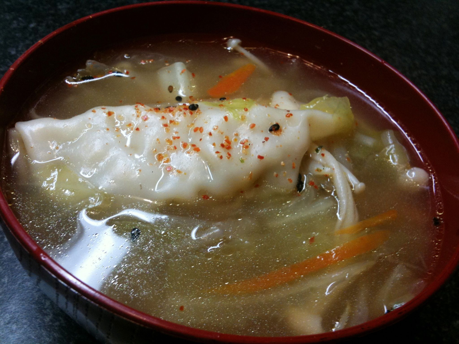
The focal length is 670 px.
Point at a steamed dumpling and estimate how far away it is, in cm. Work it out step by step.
Position in the image: (178, 147)
Opposite edges: (24, 147), (332, 133)
Span in pixels = √((332 − 24)² + (147 − 133)²) = 308 px
Physical span ≈ 7.6 cm
Distance = focal length × physical span / span in pixels = 670 × 7.6 / 308 = 16.5 cm
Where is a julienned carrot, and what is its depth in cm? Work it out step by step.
Position in the image: (308, 265)
Opposite edges: (218, 292), (388, 236)
Span in pixels = √((388 − 218)² + (292 − 236)²) = 179 px
Physical span ≈ 4.2 cm
Distance = focal length × physical span / span in pixels = 670 × 4.2 / 179 = 15.7 cm
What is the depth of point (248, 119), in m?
0.169
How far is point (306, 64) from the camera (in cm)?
20.5
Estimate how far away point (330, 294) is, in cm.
15.3
